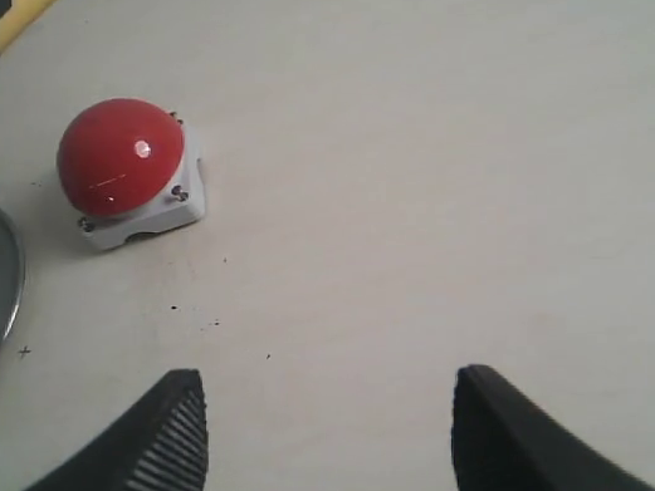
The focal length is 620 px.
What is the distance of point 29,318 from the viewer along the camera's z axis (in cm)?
45.2

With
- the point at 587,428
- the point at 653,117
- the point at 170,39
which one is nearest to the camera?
the point at 587,428

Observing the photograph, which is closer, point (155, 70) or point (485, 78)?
point (485, 78)

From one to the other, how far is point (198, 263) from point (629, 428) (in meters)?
0.274

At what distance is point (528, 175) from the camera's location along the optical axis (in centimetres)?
37.0

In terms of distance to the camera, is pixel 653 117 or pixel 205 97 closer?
pixel 653 117

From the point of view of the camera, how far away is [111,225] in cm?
42.8

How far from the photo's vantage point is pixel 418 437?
0.324 metres

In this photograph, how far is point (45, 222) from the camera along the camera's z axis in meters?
0.491

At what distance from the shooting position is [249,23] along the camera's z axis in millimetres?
516

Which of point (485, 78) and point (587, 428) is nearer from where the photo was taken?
point (587, 428)

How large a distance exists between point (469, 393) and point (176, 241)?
0.358 meters

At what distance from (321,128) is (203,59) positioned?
143 millimetres

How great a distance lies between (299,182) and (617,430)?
0.241 metres

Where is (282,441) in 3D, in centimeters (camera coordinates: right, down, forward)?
(-2.5, 11.0, 34.8)

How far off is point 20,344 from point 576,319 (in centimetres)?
36.8

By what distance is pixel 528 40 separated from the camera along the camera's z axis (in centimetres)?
41.5

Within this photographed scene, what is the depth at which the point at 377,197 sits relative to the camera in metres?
0.399

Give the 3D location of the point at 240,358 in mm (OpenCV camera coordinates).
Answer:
(-53, 69, 380)

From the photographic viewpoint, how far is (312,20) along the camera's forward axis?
0.493m

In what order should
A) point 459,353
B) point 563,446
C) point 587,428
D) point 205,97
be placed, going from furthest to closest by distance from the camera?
point 205,97 > point 459,353 > point 587,428 > point 563,446

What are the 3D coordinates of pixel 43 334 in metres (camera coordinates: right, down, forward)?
(-0.201, 0.063, 0.441)

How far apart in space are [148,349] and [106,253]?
0.093 m
